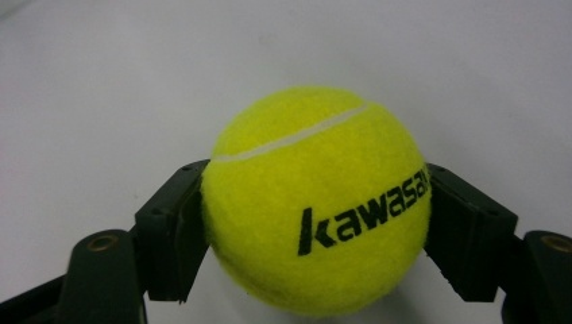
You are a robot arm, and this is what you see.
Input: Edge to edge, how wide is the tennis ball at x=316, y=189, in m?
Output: 0.061 m
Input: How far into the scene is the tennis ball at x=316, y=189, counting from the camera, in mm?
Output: 65 mm
